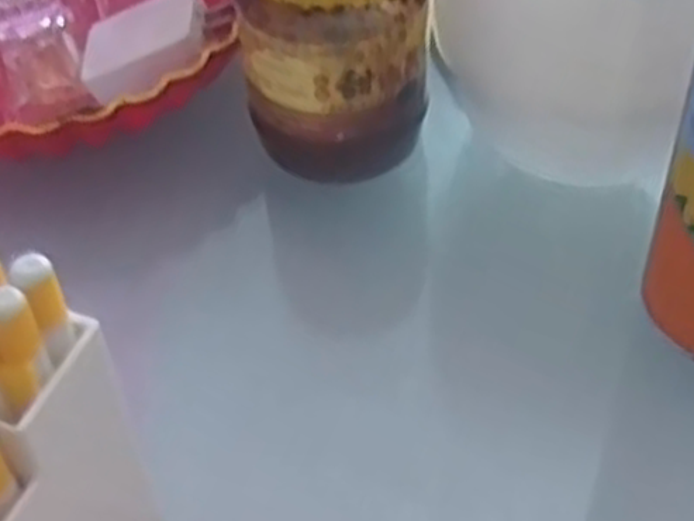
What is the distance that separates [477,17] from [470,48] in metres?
0.01

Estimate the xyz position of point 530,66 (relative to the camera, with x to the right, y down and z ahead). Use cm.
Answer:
(6.8, -7.2, 39.6)

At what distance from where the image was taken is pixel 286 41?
0.39 meters

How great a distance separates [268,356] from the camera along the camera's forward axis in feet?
1.78

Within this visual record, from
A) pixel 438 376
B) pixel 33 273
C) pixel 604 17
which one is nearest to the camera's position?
pixel 33 273

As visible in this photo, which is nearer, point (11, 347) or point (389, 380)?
point (11, 347)

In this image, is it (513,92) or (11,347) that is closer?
(11,347)

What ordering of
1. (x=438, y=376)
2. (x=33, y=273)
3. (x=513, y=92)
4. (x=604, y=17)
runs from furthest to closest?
(x=438, y=376)
(x=513, y=92)
(x=604, y=17)
(x=33, y=273)

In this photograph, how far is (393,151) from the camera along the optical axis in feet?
1.43

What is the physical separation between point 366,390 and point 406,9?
22.2 centimetres

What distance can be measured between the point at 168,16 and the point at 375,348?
7.64 inches

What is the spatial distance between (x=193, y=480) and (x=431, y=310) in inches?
6.00

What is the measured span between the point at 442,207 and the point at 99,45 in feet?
0.57

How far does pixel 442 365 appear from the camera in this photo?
1.781 ft

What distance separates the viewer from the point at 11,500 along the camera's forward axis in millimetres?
250

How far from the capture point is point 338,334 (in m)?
0.54

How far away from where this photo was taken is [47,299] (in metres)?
0.24

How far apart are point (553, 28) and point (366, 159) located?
0.09 metres

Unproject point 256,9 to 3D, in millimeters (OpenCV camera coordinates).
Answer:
(-33, -92, 392)

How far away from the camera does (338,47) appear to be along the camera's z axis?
1.276 ft

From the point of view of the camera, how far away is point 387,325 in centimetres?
53.7

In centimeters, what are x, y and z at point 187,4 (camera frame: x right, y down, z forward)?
(-6.9, -11.1, 46.6)
